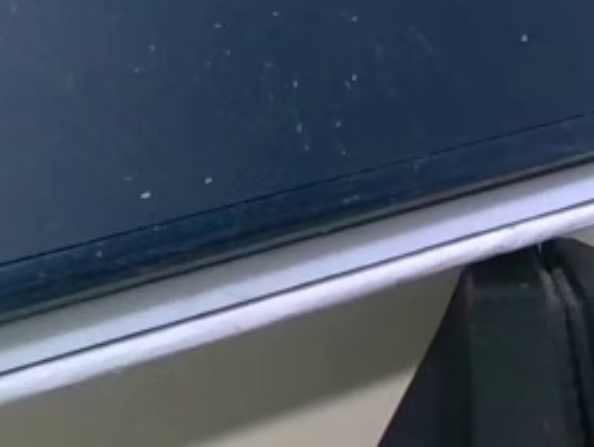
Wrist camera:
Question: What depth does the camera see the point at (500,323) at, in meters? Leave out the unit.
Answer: 0.076

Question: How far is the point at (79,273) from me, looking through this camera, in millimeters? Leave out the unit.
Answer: 76

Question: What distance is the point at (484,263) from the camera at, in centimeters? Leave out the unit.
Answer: 8.6

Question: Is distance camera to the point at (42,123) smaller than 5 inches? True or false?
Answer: True

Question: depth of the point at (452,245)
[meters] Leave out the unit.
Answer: 0.085

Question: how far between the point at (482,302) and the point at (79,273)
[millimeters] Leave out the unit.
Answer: 34

